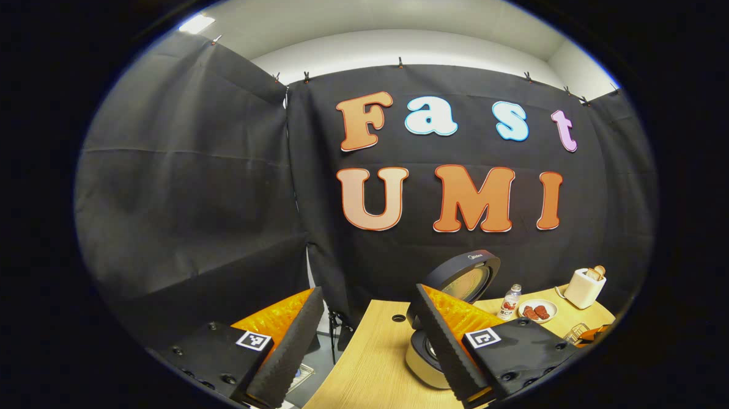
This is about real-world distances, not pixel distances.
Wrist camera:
The distance of pixel x=282, y=339 from pixel x=353, y=170 is about 841 mm.
The distance from the camera to pixel x=227, y=296 is 437 mm.
As far as I can tell, pixel x=270, y=104 is 785 mm from the camera.
In camera coordinates, pixel x=282, y=339 has a depth of 70 mm.
